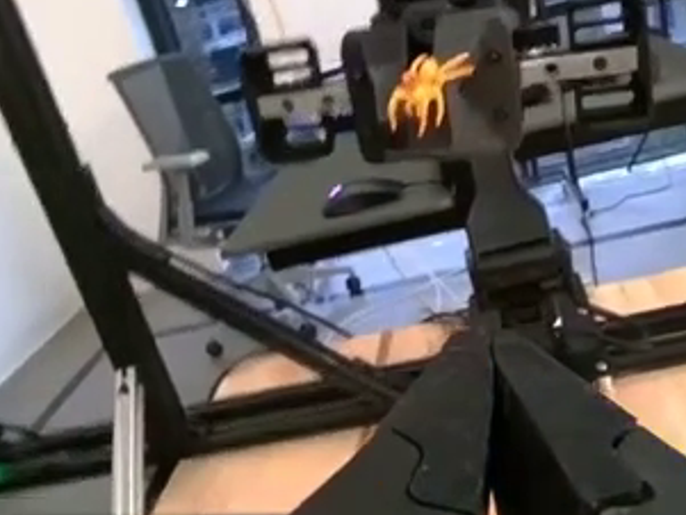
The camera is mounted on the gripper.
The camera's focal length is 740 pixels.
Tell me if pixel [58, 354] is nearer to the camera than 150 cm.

no

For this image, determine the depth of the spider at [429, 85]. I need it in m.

approx. 0.280 m

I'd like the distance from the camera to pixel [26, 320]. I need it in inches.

approx. 133.1 in

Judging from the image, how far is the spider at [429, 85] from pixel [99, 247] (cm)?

approx. 46.2 cm

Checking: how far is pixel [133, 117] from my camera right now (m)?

approx. 2.806 m

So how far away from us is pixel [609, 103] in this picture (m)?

approx. 0.310 m

